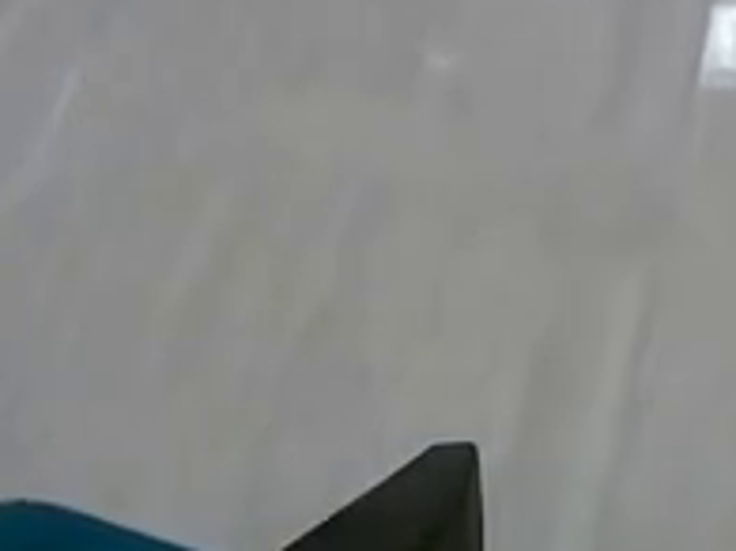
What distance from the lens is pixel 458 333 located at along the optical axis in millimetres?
232

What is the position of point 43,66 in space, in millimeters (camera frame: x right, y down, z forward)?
(-70, -46, 290)

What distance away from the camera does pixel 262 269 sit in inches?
9.88

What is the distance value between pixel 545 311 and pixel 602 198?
0.025 m

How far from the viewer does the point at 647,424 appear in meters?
0.213

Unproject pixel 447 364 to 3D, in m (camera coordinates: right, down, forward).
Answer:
(0.015, 0.017, 0.230)

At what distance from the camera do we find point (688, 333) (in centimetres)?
21.7

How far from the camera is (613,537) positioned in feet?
0.680

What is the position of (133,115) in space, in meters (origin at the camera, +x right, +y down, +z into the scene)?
(-0.049, -0.034, 0.276)

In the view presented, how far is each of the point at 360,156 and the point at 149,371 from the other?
0.195ft

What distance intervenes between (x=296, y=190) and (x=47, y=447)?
0.069 m

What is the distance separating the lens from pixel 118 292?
25.9cm

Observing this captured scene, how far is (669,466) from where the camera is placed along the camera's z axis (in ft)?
0.685

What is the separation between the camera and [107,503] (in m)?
0.241

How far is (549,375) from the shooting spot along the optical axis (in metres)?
0.223

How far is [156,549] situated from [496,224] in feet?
0.335
